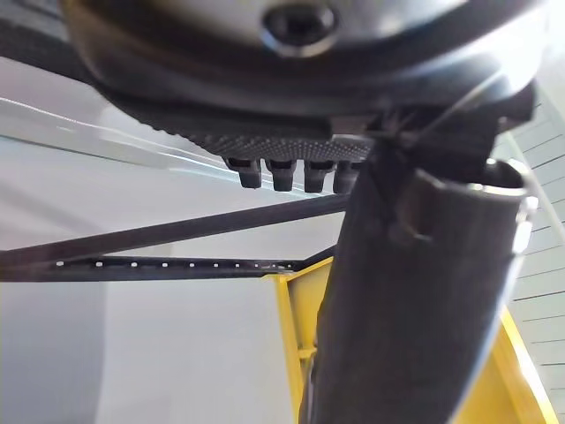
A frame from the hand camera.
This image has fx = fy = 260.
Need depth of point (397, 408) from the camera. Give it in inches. 2.4 inches
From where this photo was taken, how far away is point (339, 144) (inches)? 2.5 inches
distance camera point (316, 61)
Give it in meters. 0.043 meters
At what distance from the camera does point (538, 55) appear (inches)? 1.8 inches
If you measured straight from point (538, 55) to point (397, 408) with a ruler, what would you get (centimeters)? 7.7 centimeters
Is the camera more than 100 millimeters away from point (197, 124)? no
